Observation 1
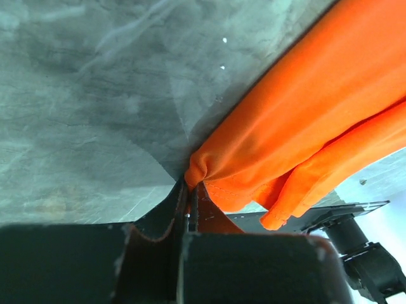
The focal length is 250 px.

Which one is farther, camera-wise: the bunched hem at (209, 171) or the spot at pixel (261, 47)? the bunched hem at (209, 171)
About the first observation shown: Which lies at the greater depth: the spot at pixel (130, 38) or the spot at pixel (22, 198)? the spot at pixel (22, 198)
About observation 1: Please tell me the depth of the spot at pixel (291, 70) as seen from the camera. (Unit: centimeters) approx. 9.4cm
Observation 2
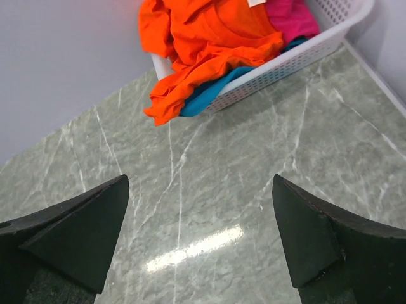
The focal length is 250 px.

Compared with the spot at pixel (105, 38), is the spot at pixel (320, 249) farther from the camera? nope
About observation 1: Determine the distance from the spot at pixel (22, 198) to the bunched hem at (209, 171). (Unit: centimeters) approx. 8.8cm
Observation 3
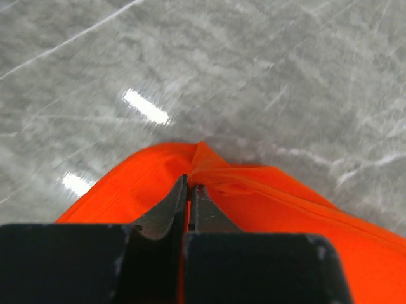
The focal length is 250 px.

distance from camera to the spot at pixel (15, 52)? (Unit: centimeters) approx. 18.1cm
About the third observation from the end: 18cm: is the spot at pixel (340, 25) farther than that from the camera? nope
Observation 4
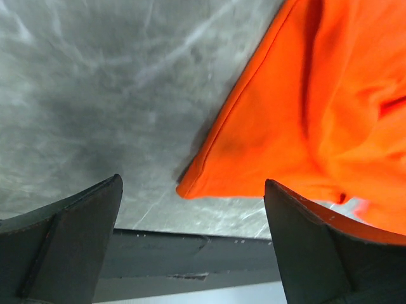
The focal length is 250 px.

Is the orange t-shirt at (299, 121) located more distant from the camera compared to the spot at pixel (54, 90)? yep
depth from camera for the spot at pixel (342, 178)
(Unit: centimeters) approx. 21.8cm
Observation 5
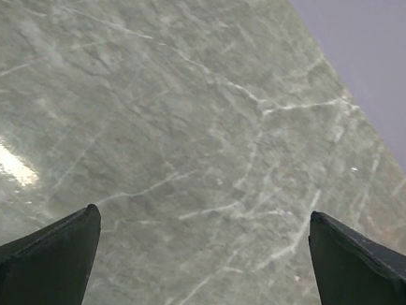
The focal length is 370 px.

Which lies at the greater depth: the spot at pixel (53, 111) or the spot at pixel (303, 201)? the spot at pixel (303, 201)
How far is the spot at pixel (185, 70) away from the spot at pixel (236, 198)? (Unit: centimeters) approx. 16.1cm
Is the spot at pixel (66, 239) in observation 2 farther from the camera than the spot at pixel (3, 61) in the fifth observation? nope
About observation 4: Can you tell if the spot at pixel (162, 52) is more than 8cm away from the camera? yep
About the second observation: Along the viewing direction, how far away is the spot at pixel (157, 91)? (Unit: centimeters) approx. 42.8cm
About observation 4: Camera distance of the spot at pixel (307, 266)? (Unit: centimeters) approx. 8.7cm
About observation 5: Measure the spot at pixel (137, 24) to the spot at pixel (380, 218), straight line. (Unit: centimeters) approx. 47.5cm
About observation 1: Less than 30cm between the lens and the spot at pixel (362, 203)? nope
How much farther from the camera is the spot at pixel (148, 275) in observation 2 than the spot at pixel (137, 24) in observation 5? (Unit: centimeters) 6.6cm
